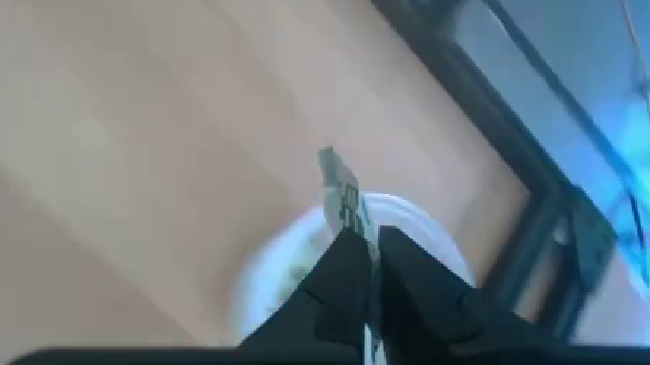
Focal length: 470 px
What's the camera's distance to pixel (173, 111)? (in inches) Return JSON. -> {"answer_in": 10.1}
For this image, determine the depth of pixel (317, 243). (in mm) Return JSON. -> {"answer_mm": 270}
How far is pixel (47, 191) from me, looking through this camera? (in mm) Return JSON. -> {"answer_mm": 221}
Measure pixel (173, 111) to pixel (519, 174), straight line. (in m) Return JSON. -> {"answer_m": 0.261}
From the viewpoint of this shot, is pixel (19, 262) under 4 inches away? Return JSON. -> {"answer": false}
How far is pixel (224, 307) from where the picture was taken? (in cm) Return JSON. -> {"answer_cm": 25.1}
